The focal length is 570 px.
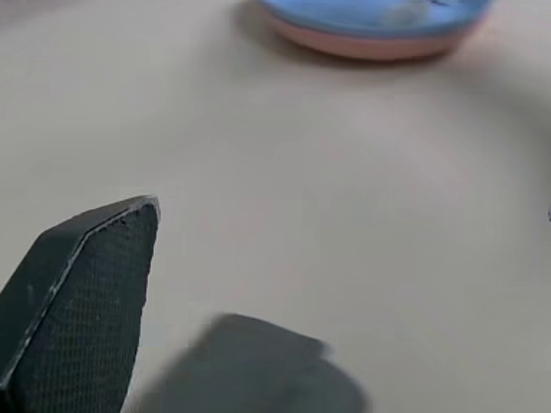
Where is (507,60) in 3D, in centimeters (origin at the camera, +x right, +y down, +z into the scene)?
(17.1, -10.7, 40.2)

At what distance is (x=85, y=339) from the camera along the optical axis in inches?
2.88

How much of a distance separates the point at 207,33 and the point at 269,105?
0.417ft

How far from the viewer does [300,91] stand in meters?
0.375

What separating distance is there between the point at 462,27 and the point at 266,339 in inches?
10.97

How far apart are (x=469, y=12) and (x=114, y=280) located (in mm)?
426

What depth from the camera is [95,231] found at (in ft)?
0.256

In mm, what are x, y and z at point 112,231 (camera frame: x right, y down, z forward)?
(-23, 4, 83)

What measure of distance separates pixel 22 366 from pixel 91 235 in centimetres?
2.1

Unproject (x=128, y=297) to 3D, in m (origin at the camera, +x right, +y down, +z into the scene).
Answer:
(-0.022, 0.014, 0.087)

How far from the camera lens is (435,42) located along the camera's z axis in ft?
1.257

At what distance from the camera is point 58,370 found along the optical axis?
0.066 metres

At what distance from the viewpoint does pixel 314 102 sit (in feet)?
1.192

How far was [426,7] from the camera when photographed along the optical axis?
0.463 meters

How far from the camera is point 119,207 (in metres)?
0.090

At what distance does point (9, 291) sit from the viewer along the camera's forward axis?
6.8 cm

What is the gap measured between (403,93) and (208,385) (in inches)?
9.39
